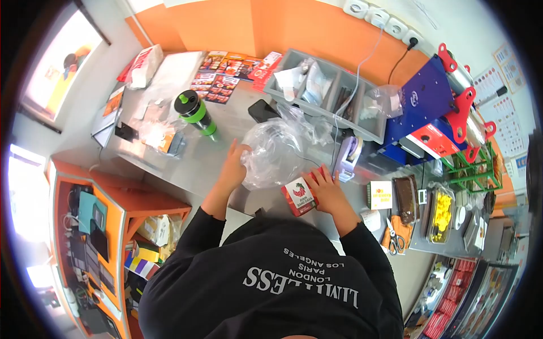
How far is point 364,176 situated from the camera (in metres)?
1.001

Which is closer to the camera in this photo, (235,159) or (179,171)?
(235,159)

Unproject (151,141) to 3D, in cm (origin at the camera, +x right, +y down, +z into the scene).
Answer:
(-50.4, -12.5, 57.1)

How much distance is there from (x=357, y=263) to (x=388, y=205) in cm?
41.7

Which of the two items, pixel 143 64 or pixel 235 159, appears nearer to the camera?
pixel 235 159

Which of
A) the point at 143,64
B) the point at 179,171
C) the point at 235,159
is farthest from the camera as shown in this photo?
the point at 179,171

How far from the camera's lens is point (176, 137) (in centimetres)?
60.0

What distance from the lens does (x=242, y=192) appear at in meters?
0.748

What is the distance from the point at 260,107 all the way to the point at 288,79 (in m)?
0.170

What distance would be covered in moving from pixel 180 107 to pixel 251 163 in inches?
11.86

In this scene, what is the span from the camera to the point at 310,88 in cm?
59.0

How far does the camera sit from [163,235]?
102.7 centimetres

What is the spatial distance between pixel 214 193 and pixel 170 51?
3.132 feet

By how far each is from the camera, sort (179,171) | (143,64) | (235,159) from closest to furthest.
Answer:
1. (235,159)
2. (143,64)
3. (179,171)

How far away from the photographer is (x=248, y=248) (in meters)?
0.263

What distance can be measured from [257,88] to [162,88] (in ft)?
1.632

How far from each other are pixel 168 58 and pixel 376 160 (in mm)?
1231

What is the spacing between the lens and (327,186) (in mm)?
516

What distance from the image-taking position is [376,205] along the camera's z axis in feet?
1.830

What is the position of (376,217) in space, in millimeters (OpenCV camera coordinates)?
(395, 175, 574)

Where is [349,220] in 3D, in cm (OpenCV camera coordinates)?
(19.8, 12.9, 41.8)

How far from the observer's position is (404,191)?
0.592m

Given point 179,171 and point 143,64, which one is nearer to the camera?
point 143,64
